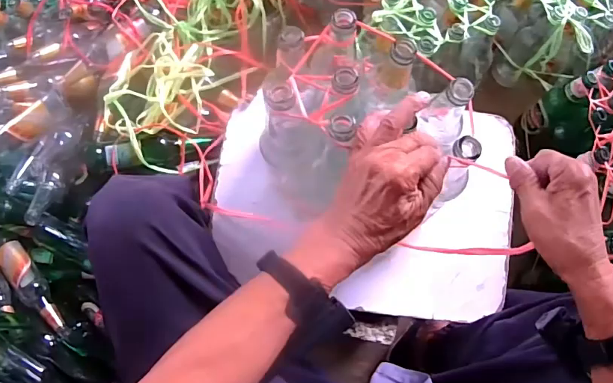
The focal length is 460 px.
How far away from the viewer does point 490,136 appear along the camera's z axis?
0.663 meters

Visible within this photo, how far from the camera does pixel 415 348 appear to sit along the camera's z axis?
0.766 meters

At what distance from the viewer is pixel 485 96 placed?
96.8 cm

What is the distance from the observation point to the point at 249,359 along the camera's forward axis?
13.87 inches

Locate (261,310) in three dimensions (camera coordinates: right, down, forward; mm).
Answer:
(-36, 95, 360)

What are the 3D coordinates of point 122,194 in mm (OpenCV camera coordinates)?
(-174, 2, 412)

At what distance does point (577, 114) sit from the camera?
29.17 inches

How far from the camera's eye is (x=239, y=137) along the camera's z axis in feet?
2.289

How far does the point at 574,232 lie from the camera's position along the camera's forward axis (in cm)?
31.0

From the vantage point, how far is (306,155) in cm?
52.8

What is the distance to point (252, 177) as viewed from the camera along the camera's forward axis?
2.227ft

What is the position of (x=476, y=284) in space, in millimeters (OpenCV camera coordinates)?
(255, 136, 647)
